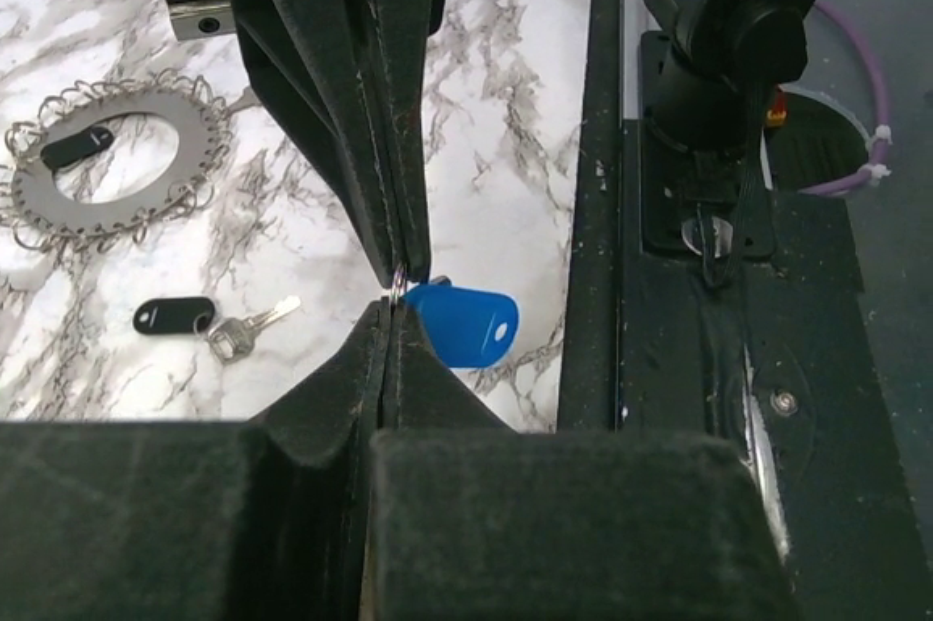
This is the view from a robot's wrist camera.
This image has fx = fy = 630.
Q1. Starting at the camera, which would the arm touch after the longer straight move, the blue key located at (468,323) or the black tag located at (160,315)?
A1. the black tag

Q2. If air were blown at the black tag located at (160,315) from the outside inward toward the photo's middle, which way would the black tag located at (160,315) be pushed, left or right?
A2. right

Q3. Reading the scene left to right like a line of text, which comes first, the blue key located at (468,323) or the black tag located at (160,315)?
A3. the black tag

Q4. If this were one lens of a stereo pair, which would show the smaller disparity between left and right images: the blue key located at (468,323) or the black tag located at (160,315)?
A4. the black tag

